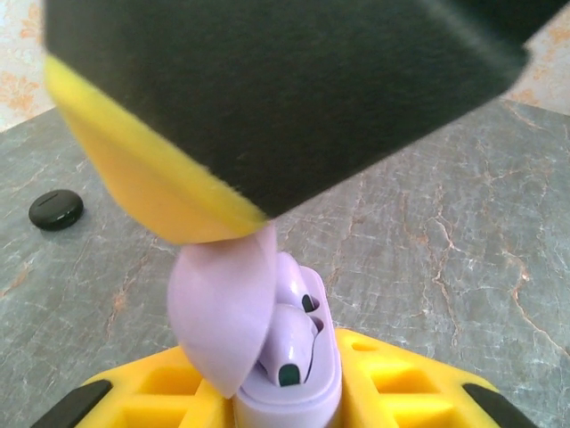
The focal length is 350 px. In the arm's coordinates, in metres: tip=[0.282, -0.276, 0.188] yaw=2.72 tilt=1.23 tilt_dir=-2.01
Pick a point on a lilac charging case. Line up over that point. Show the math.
Lilac charging case: pixel (223, 283)
Going straight down, the gripper lands at: (285, 344)
Gap right in the image ≈ -0.010 m
Gap up in the image ≈ -0.009 m, after correcting for the viewing angle (in raw pixels, the point is above the landing spot)
Image right, in the arm's axes = (cos(yaw), sin(yaw)) = (cos(2.72), sin(2.72)) = (-0.912, 0.409)
Image up, in the arm's axes = (-sin(yaw), cos(yaw)) = (-0.409, -0.912)
Move = gap right × image right + gap up × image up = -0.010 × (-0.912, 0.409) + (-0.009) × (-0.409, -0.912) = (0.013, 0.004) m
Target = tip + move = (0.282, -0.276) + (0.013, 0.004) = (0.295, -0.272) m
Distance to move = √(0.013² + 0.004²) = 0.014 m
Lined up already (within 0.02 m)? 0.014 < 0.02, so yes
